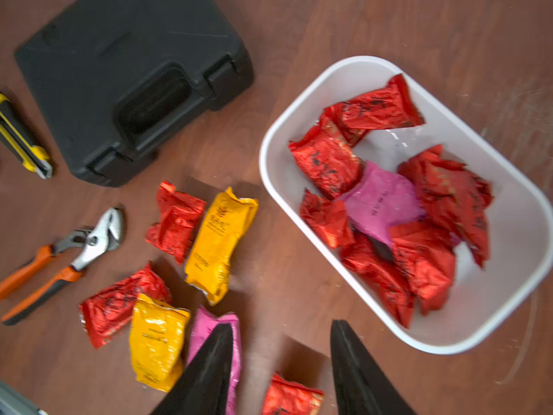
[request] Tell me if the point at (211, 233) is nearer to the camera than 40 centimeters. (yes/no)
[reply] Yes
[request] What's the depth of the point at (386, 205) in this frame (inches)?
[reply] 8.7 inches
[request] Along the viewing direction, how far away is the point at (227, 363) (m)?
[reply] 0.080 meters
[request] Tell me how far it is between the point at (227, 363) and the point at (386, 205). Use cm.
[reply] 19.3 centimeters
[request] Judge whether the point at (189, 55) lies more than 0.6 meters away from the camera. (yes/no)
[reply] No
